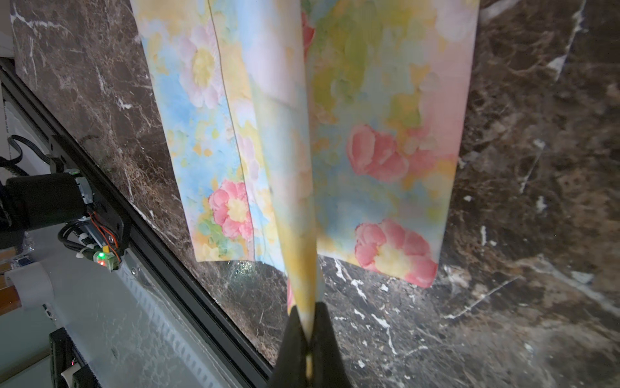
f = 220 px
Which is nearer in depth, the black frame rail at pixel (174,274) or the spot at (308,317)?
Looks like the spot at (308,317).
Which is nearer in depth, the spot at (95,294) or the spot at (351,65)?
Looks like the spot at (351,65).
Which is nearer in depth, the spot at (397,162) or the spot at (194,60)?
Looks like the spot at (397,162).
